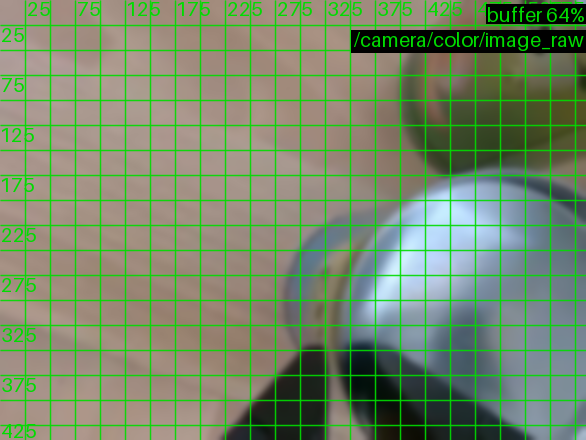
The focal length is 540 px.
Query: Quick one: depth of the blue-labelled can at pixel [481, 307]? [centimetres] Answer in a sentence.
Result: It's 11.3 cm away.
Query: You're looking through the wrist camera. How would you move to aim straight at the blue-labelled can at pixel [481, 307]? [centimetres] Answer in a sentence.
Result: I'd say 2.8 cm to the right and 1.2 cm up.
